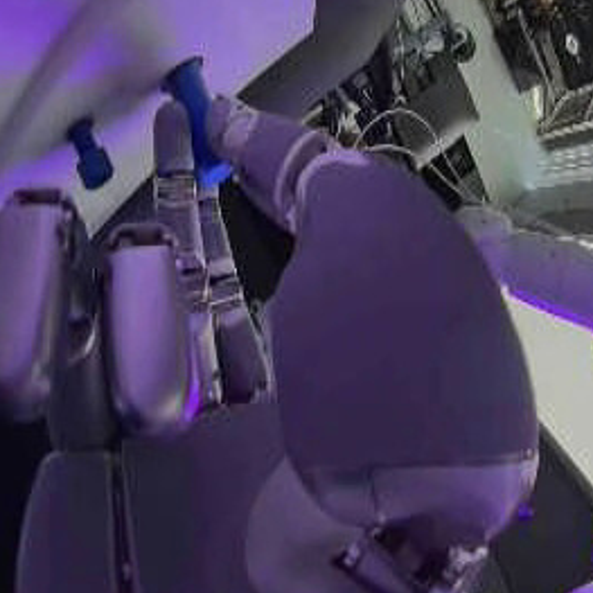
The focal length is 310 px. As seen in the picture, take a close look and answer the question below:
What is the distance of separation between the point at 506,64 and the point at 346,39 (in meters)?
3.29

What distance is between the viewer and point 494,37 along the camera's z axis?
2.17m

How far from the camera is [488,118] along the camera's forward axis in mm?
2520

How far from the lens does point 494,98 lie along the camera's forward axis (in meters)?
2.42

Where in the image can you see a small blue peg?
[192,109]

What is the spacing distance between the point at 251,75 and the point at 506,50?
3446mm

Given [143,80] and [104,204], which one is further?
[104,204]

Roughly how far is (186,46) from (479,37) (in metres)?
3.35

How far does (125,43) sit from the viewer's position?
0.07 m

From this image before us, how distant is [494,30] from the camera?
2137mm

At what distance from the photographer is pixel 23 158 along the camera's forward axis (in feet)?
0.26

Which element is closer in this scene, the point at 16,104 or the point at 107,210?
the point at 16,104

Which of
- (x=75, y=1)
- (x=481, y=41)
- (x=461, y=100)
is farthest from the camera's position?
(x=481, y=41)

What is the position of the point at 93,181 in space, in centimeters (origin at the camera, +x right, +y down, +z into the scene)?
(-7.5, -3.1, 9.2)

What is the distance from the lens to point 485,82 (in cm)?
237.0

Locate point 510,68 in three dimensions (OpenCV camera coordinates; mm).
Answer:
(2237, -1718, 2274)

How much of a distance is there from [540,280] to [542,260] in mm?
24

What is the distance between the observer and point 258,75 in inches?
7.96
